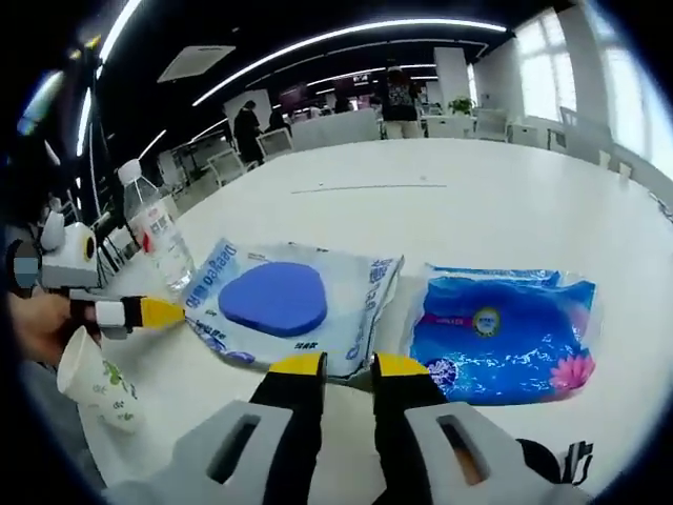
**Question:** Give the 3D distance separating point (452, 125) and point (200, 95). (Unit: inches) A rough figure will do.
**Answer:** about 191in

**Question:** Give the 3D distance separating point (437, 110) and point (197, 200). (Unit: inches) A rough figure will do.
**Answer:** about 216in

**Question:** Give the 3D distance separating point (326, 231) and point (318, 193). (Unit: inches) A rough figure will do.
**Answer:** about 6in

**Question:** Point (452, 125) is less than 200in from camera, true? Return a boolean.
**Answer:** true

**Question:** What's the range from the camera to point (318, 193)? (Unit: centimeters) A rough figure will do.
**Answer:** about 40cm

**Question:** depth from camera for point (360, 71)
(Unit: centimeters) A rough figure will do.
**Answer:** about 381cm

